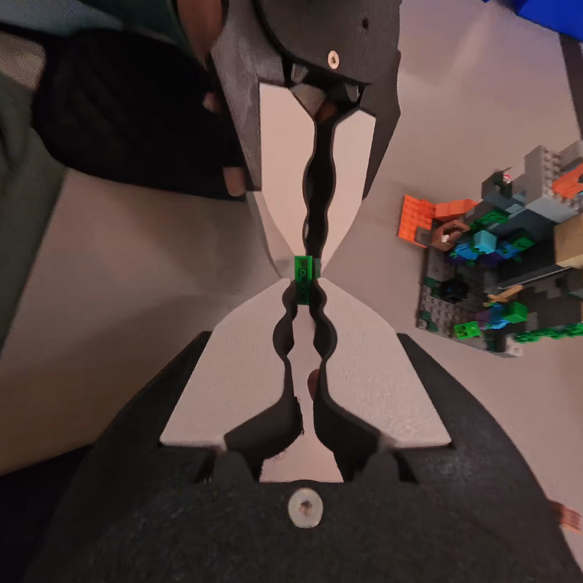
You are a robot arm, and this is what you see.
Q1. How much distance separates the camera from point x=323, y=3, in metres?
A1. 0.120 m

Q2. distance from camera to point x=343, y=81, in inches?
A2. 5.4 in

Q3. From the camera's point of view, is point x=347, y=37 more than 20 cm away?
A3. No

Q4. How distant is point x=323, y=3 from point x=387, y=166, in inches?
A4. 7.7 in

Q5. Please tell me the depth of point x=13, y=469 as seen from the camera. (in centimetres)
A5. 16.6 cm

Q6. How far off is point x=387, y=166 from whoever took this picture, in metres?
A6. 0.297 m

